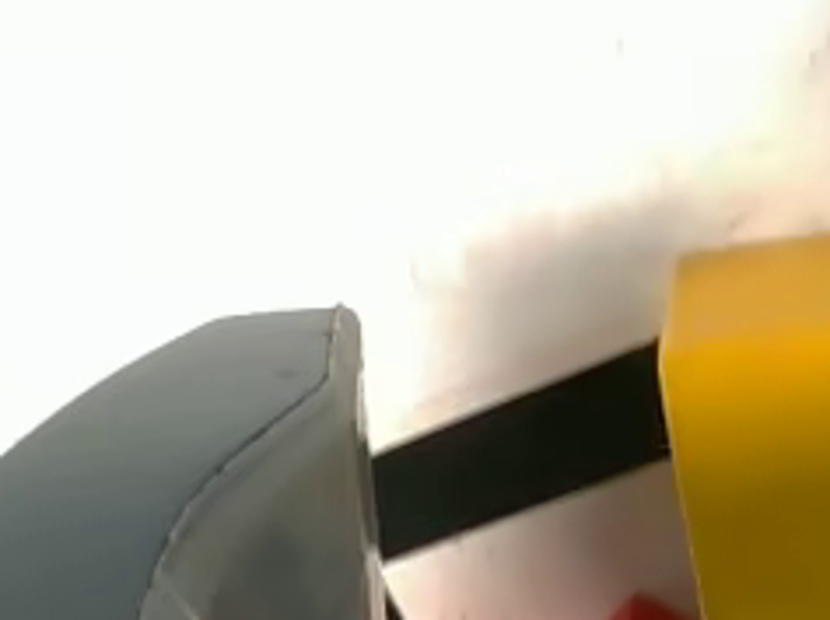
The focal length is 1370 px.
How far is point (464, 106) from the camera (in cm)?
19.2
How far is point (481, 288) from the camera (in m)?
0.202
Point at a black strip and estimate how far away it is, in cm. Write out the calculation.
Location: (593, 429)
Edges: (502, 405), (541, 503)
Size in pixels = sqrt((541 - 502)^2 + (503 - 405)^2) = 105 px
True size: about 1.7 cm
Distance from the camera = focal length * true size / size in pixels = 1370 * 1.7 / 105 = 22.2 cm
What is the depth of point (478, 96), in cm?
19.1
